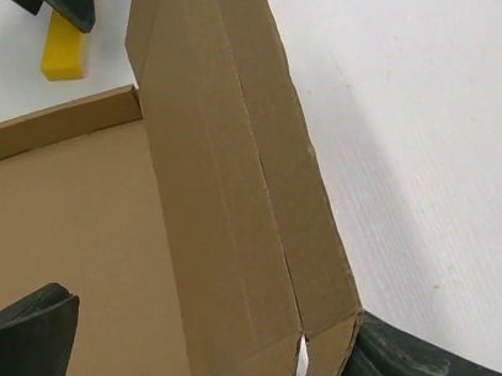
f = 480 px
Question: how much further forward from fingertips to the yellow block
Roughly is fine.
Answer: 27cm

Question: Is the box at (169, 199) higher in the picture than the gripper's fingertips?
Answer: yes

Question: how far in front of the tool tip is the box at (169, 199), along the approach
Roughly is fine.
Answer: 12cm

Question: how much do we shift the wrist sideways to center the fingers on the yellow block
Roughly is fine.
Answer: 10cm left

